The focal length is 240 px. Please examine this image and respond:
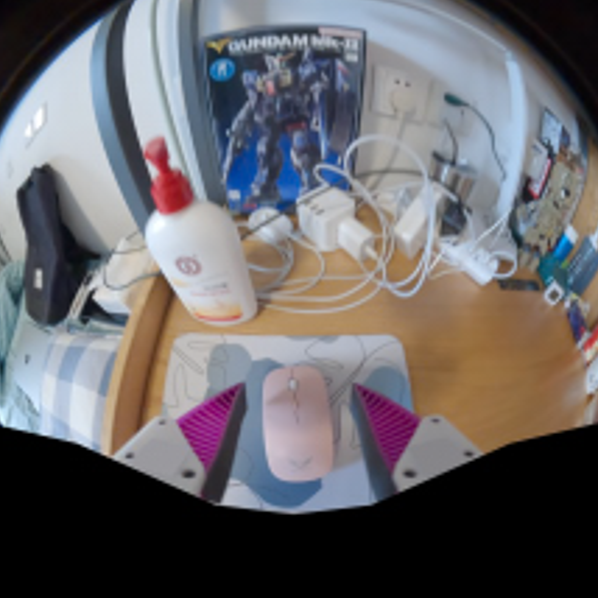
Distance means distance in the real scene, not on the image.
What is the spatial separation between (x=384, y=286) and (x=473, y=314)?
0.461 feet

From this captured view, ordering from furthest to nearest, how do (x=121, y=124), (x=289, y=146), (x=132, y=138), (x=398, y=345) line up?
(x=289, y=146) > (x=398, y=345) > (x=132, y=138) > (x=121, y=124)

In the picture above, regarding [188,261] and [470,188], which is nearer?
[188,261]

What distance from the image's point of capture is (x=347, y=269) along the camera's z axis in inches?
12.50

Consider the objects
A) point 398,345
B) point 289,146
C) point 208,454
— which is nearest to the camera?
point 208,454

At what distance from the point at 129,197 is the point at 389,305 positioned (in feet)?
1.02

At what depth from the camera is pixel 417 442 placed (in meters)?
0.08

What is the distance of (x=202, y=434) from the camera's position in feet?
0.31

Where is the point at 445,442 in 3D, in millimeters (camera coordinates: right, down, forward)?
(63, 62, 76)

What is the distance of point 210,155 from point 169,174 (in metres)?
0.24

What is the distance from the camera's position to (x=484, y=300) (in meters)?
0.28

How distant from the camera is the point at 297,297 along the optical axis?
295 millimetres

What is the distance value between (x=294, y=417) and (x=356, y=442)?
7.1 cm

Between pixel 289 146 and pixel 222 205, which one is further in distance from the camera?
pixel 222 205

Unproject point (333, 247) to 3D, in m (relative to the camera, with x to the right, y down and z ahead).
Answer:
(0.049, -0.072, 0.334)

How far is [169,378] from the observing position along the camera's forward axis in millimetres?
239

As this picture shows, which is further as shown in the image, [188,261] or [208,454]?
[188,261]

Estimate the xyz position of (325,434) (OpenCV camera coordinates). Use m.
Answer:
(0.023, 0.113, 0.181)

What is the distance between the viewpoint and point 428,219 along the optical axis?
0.26m

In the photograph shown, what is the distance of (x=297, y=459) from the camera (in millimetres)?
171

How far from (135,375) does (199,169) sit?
323 mm

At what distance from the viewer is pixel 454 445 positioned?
0.235 feet

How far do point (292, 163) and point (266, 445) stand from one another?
0.33 meters
